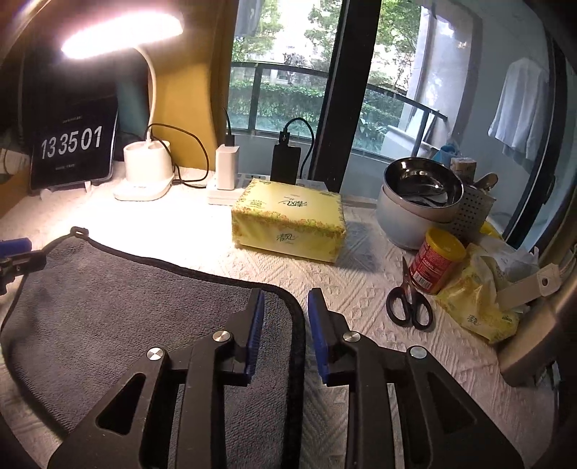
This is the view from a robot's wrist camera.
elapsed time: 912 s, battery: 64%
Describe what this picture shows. Black gripper fingers reach over a table by a window, where a dark grey mat, a lit lamp, a screen showing digits, a yellow tissue pack, scissors and stacked bowls are set out.
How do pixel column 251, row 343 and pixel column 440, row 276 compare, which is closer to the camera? pixel column 251, row 343
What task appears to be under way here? No clear task can be seen, as the gripper is open over the table and isn't holding anything.
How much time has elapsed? 912 s
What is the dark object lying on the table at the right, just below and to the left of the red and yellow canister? It is a pair of scissors with black handles.
